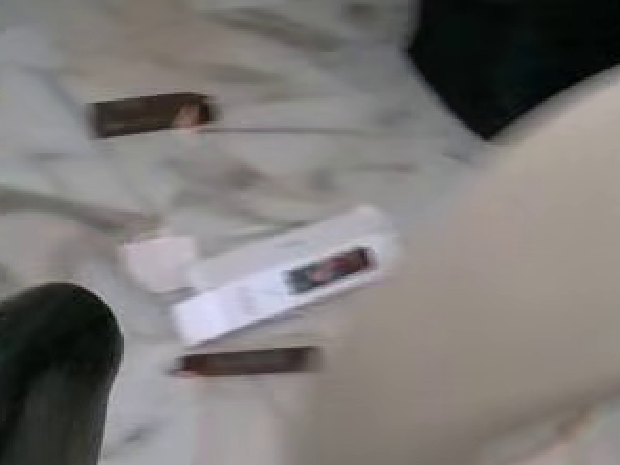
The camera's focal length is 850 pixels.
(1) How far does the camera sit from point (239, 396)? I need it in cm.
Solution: 99 centimeters.
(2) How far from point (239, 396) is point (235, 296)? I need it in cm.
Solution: 13 centimeters.
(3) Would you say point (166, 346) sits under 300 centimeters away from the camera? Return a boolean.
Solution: True
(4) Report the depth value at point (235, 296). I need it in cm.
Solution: 105 centimeters.
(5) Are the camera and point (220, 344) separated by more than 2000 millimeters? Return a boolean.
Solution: False
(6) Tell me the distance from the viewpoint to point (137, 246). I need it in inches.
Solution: 45 inches.
